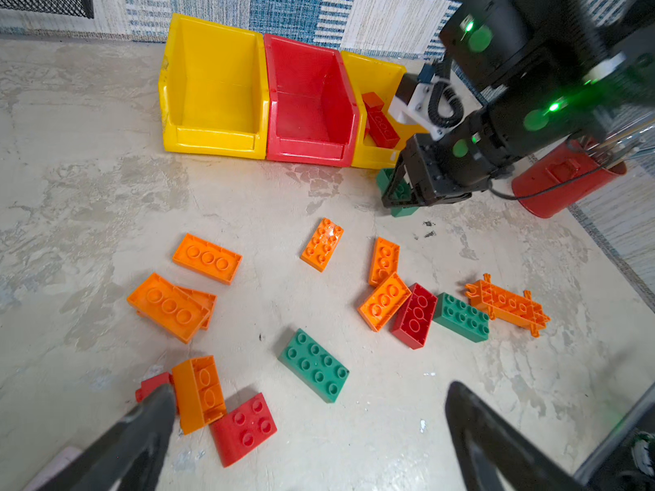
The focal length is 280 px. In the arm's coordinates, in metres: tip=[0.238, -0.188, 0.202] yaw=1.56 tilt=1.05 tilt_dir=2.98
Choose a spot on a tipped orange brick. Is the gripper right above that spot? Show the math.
Tipped orange brick: pixel (198, 393)
Spot straight below the gripper: (254, 412)
Offset right in the image ≈ -0.047 m
Offset up in the image ≈ 0.012 m
Image right, in the arm's axes = (cos(yaw), sin(yaw)) = (cos(1.56), sin(1.56)) = (0.011, 1.000)
Image up, in the arm's axes = (-sin(yaw), cos(yaw)) = (-1.000, 0.011)
Move = offset right × image right + offset up × image up = -0.047 × (0.011, 1.000) + 0.012 × (-1.000, 0.011) = (-0.013, -0.047) m
New position = tip + move = (0.238, -0.188) + (-0.013, -0.047) = (0.225, -0.235) m
Length of the move = √((-0.013)² + (-0.047)²) = 0.049 m
Lined up (within 0.02 m)? 0.049 ≥ 0.02, so no
